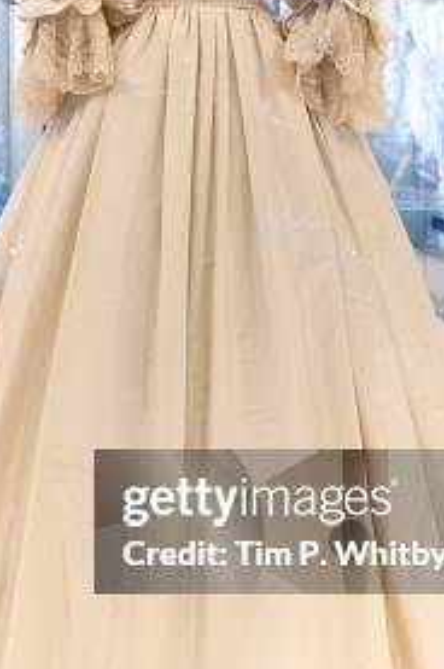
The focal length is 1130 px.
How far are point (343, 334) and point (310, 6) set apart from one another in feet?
1.64

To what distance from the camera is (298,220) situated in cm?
160

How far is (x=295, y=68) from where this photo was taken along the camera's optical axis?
1668 mm

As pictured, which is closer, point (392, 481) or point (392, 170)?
point (392, 481)

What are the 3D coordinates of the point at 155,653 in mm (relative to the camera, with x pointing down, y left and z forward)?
(401, 84, 1446)

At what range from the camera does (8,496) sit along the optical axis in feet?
5.17

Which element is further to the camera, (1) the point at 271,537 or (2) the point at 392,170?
(2) the point at 392,170

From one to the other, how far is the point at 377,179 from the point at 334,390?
37cm

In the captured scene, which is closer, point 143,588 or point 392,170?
point 143,588

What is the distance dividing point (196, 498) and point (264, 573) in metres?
0.13

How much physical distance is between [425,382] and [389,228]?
23 cm

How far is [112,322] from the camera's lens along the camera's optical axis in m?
1.54

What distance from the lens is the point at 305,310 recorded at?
1565 millimetres

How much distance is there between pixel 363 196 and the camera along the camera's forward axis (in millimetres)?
1669

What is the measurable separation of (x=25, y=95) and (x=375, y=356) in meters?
0.65

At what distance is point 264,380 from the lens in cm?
155

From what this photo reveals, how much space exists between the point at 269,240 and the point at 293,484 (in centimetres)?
34

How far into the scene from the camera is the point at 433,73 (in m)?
4.66

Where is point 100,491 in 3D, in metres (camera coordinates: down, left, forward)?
(0.21, 0.16, 1.51)

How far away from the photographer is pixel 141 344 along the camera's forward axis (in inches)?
61.1

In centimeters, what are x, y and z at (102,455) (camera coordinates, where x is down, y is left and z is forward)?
(16, 16, 151)
